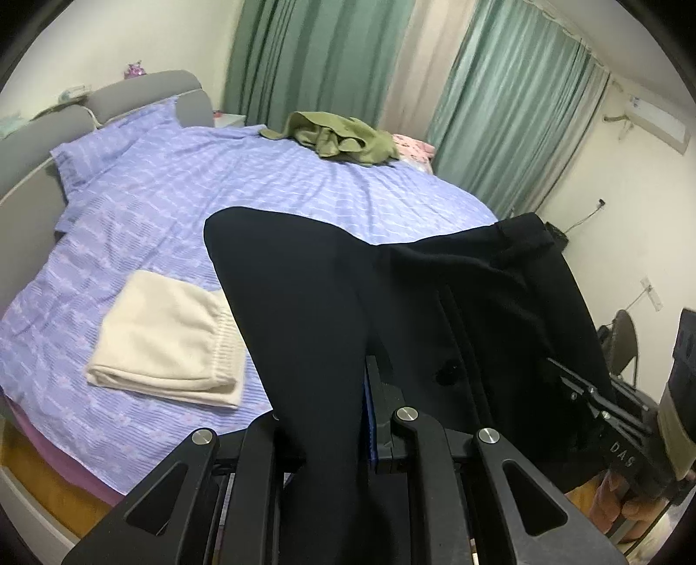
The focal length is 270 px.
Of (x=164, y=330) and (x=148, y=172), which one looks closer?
(x=164, y=330)

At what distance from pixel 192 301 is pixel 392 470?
496 millimetres

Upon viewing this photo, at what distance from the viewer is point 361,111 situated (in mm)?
1846

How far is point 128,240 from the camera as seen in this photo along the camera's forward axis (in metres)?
0.502

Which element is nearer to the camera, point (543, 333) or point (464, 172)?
point (543, 333)

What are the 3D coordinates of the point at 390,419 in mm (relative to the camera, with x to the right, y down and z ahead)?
(15, 40, 79)

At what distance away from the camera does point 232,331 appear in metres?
0.433

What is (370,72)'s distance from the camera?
1.566 metres

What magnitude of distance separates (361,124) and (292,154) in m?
0.454

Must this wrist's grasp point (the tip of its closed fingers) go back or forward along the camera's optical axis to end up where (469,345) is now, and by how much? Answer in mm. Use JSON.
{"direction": "forward", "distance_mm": 45}

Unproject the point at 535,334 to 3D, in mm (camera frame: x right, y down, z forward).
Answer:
(131, 27, 149)

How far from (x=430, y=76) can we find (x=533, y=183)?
4.914 ft

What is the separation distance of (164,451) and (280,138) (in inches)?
60.46

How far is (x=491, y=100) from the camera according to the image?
1.534 m

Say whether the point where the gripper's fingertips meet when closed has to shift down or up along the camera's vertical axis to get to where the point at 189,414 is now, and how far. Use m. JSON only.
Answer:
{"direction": "down", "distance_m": 0.170}

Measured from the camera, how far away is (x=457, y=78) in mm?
1460

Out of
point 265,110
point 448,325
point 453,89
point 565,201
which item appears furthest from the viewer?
point 565,201

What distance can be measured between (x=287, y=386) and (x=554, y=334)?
170mm

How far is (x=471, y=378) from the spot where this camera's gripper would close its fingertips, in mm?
100

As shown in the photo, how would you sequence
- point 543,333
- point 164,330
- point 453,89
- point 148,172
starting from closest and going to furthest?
point 543,333 → point 164,330 → point 148,172 → point 453,89

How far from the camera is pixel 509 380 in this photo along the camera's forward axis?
154 mm

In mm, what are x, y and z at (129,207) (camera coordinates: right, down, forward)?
(-577, -237, 514)

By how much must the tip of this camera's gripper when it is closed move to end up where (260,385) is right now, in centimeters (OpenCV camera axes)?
(-15.4, 12.8, 32.2)

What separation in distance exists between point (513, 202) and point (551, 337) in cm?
278.4

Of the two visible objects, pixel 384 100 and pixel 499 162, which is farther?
pixel 499 162

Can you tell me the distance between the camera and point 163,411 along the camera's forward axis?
13.97 inches

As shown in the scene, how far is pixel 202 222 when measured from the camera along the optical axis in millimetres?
658
